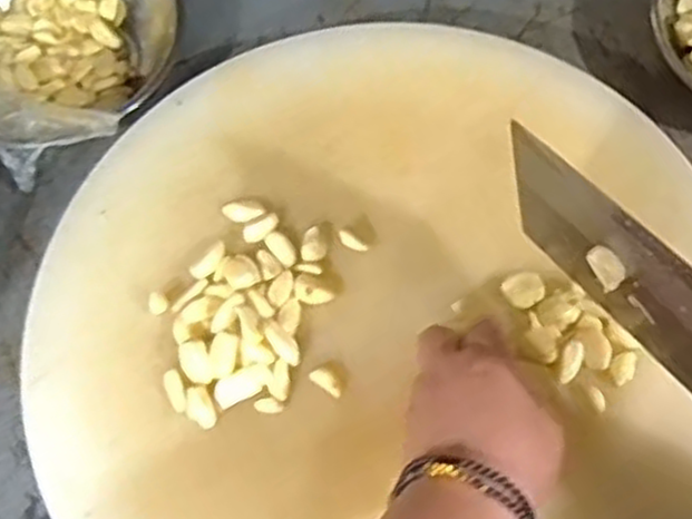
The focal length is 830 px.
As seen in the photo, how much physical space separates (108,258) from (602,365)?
298 millimetres

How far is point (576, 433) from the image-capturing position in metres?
0.449

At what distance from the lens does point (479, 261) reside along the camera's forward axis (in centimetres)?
49.9

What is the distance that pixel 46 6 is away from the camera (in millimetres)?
647

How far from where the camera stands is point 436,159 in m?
0.525

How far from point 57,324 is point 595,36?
43.4 cm

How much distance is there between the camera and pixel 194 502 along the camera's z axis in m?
0.447

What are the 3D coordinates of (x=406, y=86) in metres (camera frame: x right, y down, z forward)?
(0.041, -0.116, 0.549)

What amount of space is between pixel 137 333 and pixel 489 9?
37.0cm

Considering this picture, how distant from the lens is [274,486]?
44.9 centimetres

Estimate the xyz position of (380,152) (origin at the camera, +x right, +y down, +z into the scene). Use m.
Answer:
(0.023, -0.070, 0.532)

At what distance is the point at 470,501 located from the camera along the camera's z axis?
347mm

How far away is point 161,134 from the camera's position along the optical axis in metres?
0.552

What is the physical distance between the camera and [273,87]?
1.829 ft

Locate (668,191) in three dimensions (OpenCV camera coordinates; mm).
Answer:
(197, -42, 496)
